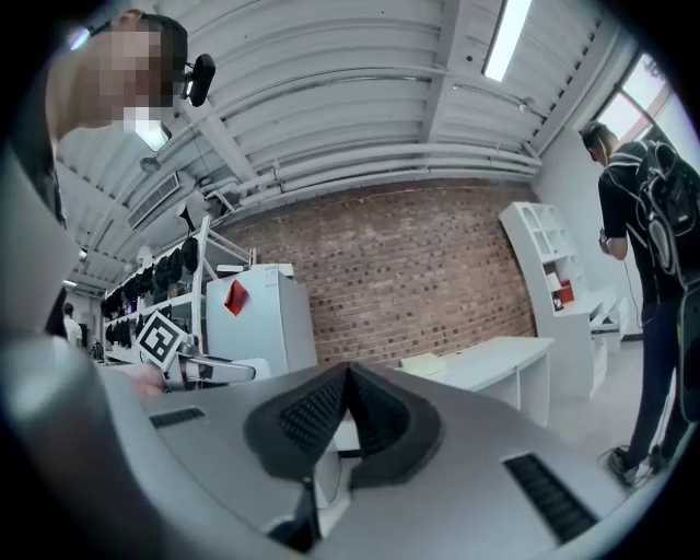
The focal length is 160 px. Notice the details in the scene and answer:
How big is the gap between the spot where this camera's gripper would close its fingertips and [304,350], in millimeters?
987

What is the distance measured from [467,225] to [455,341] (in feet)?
3.79

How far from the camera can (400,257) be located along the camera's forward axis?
1.41m

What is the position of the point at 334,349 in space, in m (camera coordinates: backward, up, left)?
(-1.264, -0.555, 0.153)

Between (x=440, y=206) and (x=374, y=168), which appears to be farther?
(x=440, y=206)

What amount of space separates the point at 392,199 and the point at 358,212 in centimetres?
39.2

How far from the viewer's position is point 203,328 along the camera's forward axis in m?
0.85

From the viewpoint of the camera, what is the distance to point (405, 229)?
1483mm

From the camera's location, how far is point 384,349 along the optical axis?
1.24 m

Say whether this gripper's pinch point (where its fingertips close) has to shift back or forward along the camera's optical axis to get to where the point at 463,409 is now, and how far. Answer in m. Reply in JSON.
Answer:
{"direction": "back", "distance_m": 0.060}

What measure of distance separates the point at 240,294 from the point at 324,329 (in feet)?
2.38

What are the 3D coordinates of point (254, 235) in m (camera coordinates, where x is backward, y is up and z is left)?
(-1.597, 0.488, 1.071)

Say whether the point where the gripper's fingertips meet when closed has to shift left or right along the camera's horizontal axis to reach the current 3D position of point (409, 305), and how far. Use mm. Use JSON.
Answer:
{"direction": "right", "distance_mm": 473}

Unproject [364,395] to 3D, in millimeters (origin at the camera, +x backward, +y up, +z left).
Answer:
(-86, -68, -7)

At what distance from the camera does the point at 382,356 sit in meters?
1.23

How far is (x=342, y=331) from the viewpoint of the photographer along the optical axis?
1.29 meters

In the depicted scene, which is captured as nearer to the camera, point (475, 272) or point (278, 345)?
point (278, 345)

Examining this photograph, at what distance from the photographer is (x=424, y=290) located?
4.360 ft

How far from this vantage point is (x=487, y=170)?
1.48 metres

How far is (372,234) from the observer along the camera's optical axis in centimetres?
148.9

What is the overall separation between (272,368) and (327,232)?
122.7cm

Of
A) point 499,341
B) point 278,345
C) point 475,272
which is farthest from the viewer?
point 475,272

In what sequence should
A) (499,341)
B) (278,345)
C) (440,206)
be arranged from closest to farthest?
(278,345) < (499,341) < (440,206)

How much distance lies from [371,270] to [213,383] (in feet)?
4.25

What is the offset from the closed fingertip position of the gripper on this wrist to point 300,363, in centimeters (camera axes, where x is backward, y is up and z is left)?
(-74.2, -41.6, 29.1)

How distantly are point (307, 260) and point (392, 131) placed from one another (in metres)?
1.65
